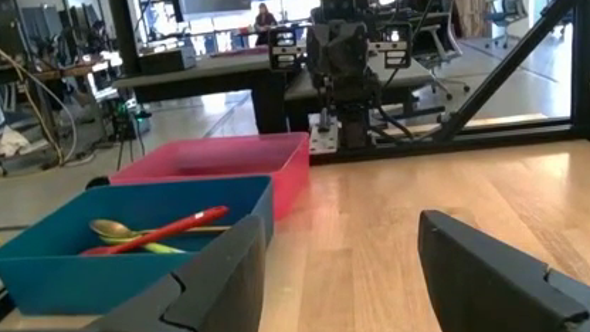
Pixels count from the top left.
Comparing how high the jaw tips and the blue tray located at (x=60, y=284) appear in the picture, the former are higher.
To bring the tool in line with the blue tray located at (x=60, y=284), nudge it left.
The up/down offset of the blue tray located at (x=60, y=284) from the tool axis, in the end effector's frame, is 209 millimeters down.
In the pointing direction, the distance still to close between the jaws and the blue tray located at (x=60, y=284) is 259 millimeters.
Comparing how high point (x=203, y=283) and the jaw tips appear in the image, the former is lower.
